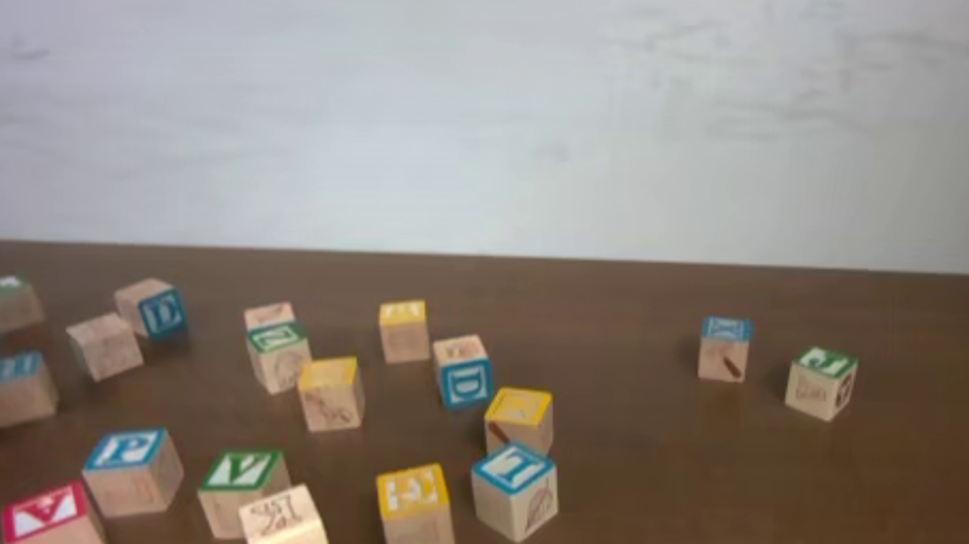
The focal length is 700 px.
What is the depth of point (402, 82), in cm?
58.3
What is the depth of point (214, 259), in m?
0.644
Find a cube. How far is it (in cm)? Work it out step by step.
Position in the image: (412, 489)
Opposite edges: (382, 521), (449, 508)
Apparent size = sqrt((449 - 382)**2 + (521 - 508)**2) = 68 px
True size ~ 2.9 cm
Distance from the camera = focal length * true size / apparent size = 700 * 2.9 / 68 = 29.9 cm
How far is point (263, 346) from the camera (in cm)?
43.9
